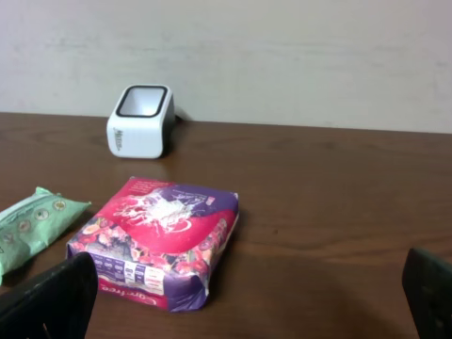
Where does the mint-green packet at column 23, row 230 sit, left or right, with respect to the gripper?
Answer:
From what I can see, left.
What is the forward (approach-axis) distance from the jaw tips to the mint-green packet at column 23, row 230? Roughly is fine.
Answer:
Something like 0.18 meters.
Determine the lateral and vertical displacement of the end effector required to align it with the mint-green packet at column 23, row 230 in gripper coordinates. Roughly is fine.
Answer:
You'd move 0.23 meters left and 0.11 meters down.
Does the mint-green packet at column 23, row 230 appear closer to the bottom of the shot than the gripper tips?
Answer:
No.
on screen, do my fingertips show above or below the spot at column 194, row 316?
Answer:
The fingertips appear above the spot at column 194, row 316 in the 2D image.
